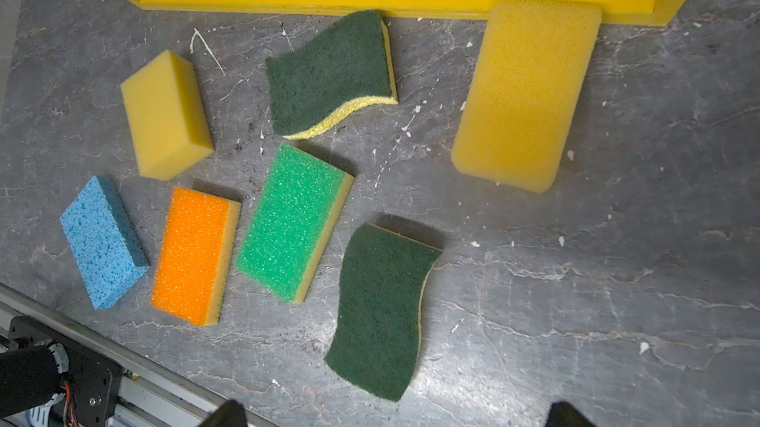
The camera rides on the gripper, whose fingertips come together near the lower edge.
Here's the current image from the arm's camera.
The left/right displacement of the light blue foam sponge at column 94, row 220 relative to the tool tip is 33.7 centimetres left.
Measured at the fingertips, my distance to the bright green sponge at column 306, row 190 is 21.1 centimetres.
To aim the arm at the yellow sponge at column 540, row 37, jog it 9.7 centimetres right and 9.5 centimetres up.
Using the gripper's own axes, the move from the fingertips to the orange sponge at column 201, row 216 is 18.3 centimetres left, 4.4 centimetres down and 22.3 centimetres forward.
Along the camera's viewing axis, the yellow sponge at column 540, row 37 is 21.6 centimetres out.
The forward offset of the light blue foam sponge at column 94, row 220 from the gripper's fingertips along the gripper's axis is 27.4 centimetres.
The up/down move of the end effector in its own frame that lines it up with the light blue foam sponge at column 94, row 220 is 7.2 centimetres down.
